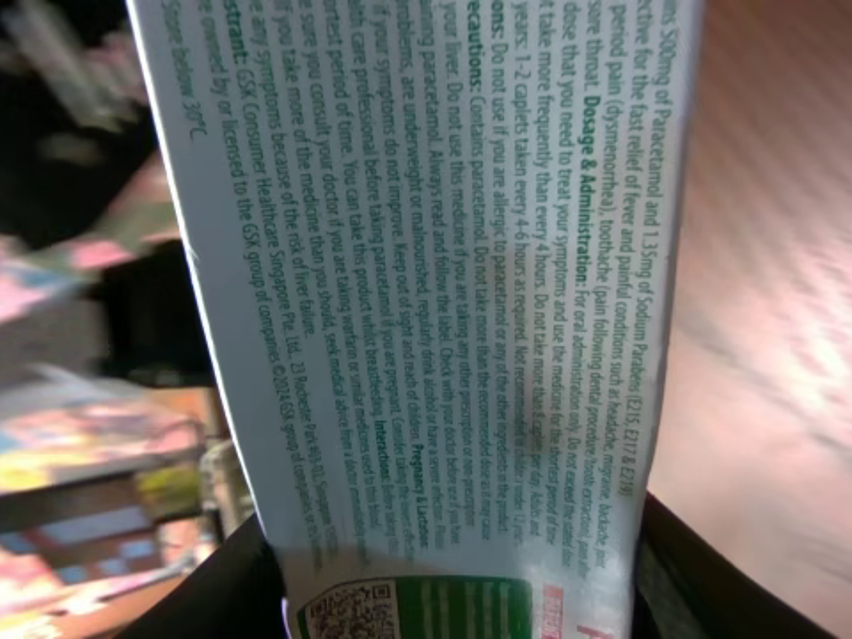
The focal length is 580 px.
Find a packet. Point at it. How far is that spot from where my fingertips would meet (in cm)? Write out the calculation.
Where the fingertips would meet: pixel (442, 528), depth ≈ 9.5 cm
Packet: pixel (423, 148), depth ≈ 6.3 cm
Ahead = object depth − fingertip depth = 6.3 − 9.5 = -3.2 cm
Right of the fingertips ≈ -0.2 cm
Down from the fingertips ≈ -5.3 cm
Distance = √(ahead² + right² + down²) = √((-3.2)² + (-0.2)² + (-5.3)²) = 6.2 cm
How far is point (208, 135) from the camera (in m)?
0.060
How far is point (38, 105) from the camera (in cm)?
11.8
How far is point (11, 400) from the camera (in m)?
0.326
